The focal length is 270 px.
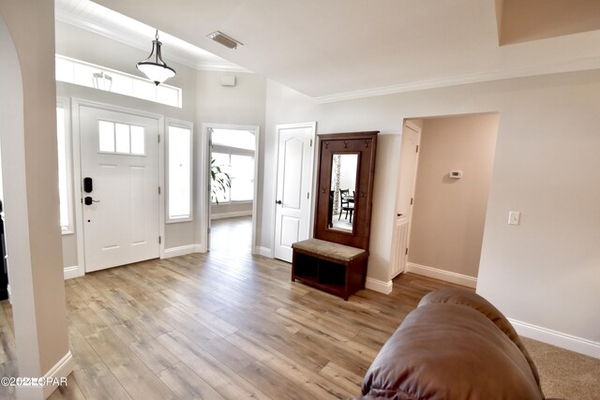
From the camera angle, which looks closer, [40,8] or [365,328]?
[40,8]

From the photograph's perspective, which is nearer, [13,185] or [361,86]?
[13,185]

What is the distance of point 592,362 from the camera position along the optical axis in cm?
221

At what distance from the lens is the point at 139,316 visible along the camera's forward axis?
2.58m

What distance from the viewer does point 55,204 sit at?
5.54 ft

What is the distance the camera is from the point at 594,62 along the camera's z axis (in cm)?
218

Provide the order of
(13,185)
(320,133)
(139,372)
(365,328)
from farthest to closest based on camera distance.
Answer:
(320,133), (365,328), (139,372), (13,185)

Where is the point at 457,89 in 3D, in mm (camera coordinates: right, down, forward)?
(1647, -1154, 2775)

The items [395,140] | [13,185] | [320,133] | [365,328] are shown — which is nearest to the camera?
[13,185]

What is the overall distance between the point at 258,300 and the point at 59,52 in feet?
11.9

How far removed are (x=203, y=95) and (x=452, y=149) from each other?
3.89 meters

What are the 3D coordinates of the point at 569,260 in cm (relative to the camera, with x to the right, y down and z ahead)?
(238, 54, 235)

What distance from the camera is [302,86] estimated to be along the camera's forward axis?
3.32m

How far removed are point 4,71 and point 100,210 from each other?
2.51 metres

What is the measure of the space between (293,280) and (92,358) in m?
2.18

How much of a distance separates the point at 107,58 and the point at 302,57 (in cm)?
272

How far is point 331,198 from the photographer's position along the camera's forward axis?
144 inches

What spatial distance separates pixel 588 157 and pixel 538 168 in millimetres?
323

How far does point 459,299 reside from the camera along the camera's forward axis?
44.9 inches

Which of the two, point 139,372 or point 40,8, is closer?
point 40,8

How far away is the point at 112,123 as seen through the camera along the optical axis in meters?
3.52

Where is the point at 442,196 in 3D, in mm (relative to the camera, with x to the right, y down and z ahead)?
(2062, -54, 3863)

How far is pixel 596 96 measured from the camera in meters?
2.21
